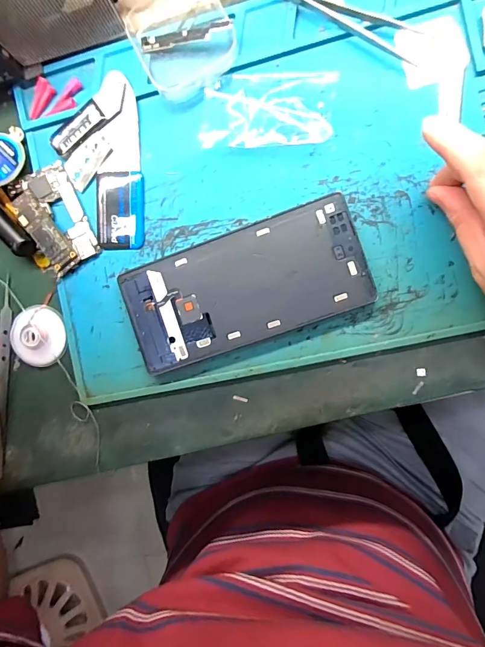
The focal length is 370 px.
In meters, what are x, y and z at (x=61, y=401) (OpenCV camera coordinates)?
(-0.138, 0.059, 0.284)

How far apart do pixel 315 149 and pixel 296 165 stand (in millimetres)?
16

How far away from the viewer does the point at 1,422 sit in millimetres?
283

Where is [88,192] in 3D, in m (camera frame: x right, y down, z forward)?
(-0.112, -0.095, 0.272)

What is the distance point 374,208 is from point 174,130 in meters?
0.15

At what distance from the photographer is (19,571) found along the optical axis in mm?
1087

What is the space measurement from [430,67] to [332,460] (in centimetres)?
37.2

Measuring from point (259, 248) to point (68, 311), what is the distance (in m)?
0.15

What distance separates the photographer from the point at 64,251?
269 millimetres

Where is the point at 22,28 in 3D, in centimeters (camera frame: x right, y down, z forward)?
(-14.1, -18.9, 23.9)

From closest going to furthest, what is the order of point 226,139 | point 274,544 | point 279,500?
1. point 226,139
2. point 274,544
3. point 279,500

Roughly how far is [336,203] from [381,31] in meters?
0.11

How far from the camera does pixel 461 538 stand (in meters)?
0.42

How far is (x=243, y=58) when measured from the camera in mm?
254

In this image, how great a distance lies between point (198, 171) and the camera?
10.34 inches

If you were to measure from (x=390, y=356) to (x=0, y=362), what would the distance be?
284 millimetres

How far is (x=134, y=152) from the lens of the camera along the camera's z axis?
0.877 feet

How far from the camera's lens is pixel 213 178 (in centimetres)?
26.1

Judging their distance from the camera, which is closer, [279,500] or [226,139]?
[226,139]

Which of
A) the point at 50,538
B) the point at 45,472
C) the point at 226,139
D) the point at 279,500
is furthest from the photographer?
the point at 50,538

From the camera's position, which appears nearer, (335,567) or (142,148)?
(142,148)

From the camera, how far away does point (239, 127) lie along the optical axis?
25.0cm
